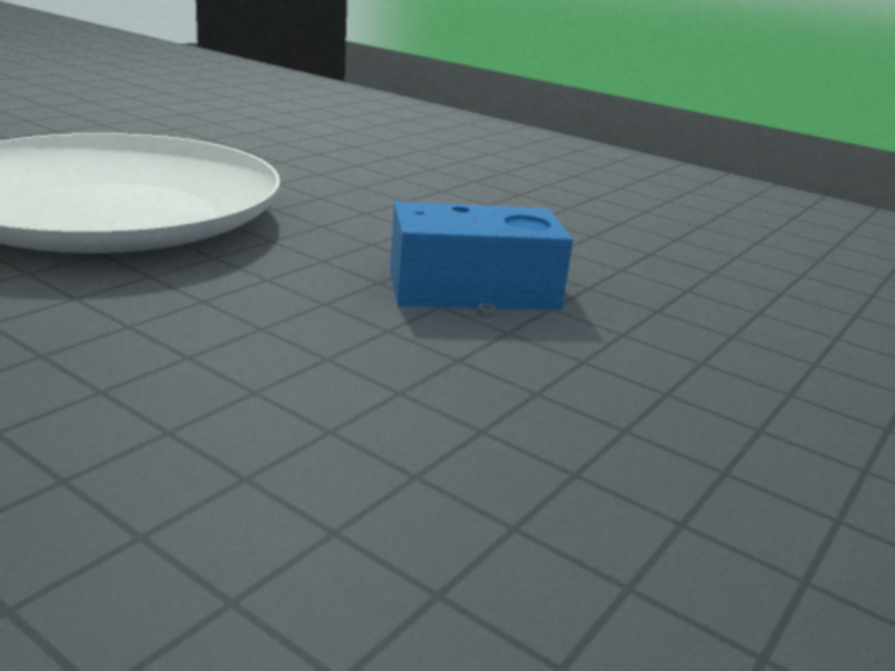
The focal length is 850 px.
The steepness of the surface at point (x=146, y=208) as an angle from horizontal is 0 deg.
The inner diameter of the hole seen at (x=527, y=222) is 0.030m.
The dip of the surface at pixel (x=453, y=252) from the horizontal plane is 90 deg.
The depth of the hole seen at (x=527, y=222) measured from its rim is 0.003m.
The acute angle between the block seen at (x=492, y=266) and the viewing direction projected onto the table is 80 deg.
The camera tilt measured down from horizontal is 26 deg.
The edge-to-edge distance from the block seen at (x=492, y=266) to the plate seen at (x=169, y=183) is 0.092m.
